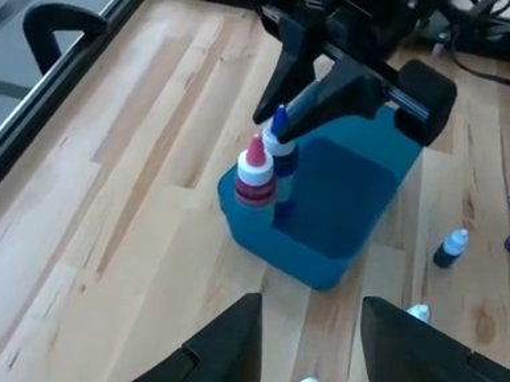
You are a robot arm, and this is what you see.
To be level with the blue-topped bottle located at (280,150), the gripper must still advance 0.245m.
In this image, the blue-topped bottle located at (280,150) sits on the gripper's left.
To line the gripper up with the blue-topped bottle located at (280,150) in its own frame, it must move 0.008m up.
